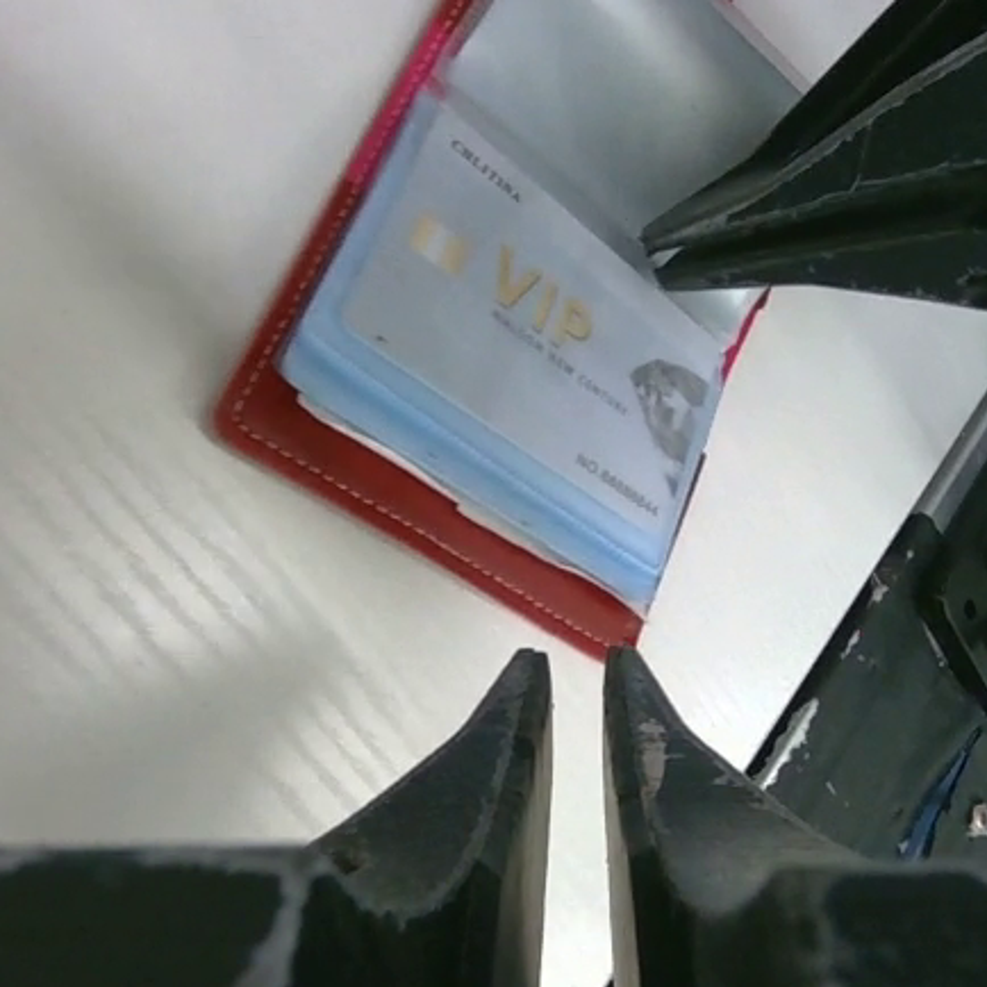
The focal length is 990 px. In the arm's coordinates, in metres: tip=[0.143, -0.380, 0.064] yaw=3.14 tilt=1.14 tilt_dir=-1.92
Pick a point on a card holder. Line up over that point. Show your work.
Card holder: at (631, 103)
Spot straight below the gripper: (408, 676)
Error right in the image ≈ 0.049 m
Error up in the image ≈ 0.134 m
Image right, in the arm's axes = (cos(yaw), sin(yaw)) = (cos(3.14), sin(3.14)) = (-1.000, 0.002)
Image up, in the arm's axes = (-sin(yaw), cos(yaw)) = (-0.002, -1.000)
Move = error right × image right + error up × image up = 0.049 × (-1.000, 0.002) + 0.134 × (-0.002, -1.000) = (-0.049, -0.134) m
New position = tip + move = (0.143, -0.380) + (-0.049, -0.134) = (0.094, -0.514) m
Length of the move = √((-0.049)² + (-0.134)²) = 0.143 m
Lined up before the move (within 0.02 m)? 0.143 ≥ 0.02, so no
